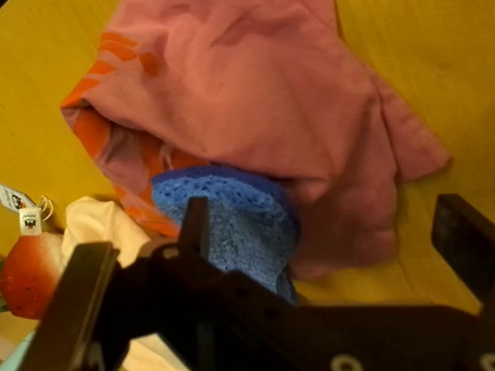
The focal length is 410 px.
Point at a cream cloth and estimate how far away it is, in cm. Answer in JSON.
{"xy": [99, 224], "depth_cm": 30.0}
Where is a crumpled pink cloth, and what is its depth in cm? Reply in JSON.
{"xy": [237, 89], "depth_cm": 20.1}
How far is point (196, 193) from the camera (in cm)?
19.0
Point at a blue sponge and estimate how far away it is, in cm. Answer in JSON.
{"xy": [250, 229], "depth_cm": 19.6}
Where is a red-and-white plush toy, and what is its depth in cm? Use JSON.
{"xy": [32, 275], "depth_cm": 36.5}
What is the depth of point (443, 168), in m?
0.23
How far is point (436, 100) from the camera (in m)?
0.21
